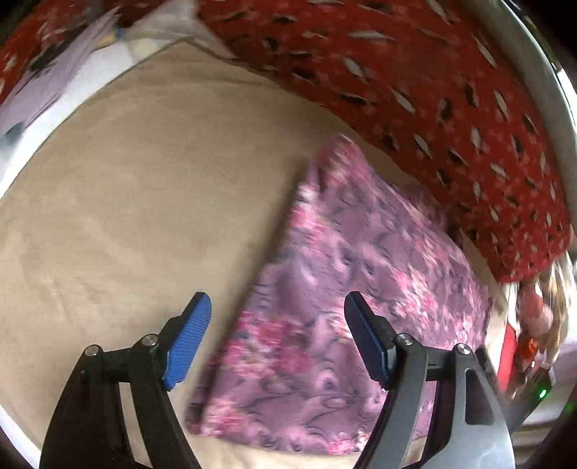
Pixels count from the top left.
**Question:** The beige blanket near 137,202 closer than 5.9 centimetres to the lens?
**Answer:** no

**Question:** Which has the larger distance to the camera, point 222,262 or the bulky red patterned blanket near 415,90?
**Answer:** the bulky red patterned blanket near 415,90

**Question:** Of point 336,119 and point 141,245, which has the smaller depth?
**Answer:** point 141,245

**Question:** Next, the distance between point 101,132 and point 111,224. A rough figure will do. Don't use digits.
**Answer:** ten centimetres

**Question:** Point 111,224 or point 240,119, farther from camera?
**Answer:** point 240,119

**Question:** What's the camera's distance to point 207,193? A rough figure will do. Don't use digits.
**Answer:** sixteen centimetres

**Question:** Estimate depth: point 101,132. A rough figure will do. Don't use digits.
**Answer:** fourteen centimetres

